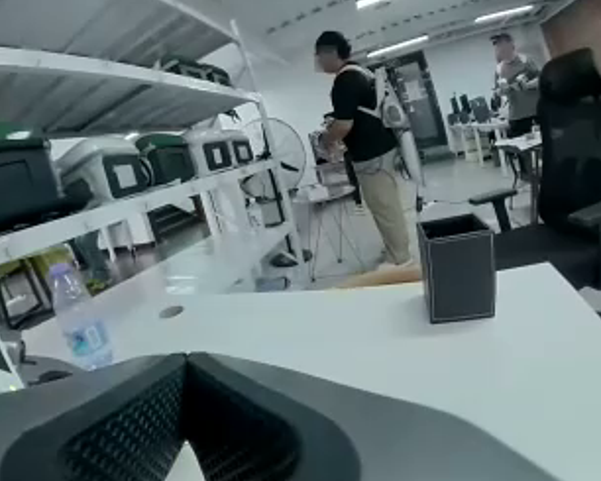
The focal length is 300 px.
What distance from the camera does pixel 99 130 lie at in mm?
1130

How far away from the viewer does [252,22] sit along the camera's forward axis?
10.407ft

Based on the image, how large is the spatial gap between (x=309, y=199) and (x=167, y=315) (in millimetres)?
1673

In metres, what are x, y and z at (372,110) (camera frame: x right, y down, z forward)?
(0.485, -0.793, 1.845)

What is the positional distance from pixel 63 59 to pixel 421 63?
6.055m

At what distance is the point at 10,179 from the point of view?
16.29 inches

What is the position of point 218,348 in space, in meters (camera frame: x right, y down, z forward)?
(-0.124, 0.180, 0.468)

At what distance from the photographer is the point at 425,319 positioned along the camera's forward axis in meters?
0.444

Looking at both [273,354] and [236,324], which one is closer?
[273,354]

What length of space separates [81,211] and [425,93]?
6.014 meters

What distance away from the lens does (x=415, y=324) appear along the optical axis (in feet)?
1.431

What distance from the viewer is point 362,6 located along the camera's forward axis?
9.383ft

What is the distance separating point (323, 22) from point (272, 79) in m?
1.241

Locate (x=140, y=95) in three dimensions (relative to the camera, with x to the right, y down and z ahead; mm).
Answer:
(-571, -552, 914)

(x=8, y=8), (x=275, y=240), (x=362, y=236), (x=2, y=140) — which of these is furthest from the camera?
(x=362, y=236)

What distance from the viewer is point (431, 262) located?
0.388 metres

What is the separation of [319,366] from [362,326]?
0.100m

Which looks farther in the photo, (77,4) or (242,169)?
(242,169)

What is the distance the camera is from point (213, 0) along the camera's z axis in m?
2.390

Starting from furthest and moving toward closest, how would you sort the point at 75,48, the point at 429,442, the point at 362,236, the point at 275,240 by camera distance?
the point at 362,236 → the point at 275,240 → the point at 75,48 → the point at 429,442

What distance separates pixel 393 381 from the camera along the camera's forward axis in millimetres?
346

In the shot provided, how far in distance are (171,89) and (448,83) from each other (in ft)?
18.590

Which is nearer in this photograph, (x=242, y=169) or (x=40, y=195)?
(x=40, y=195)
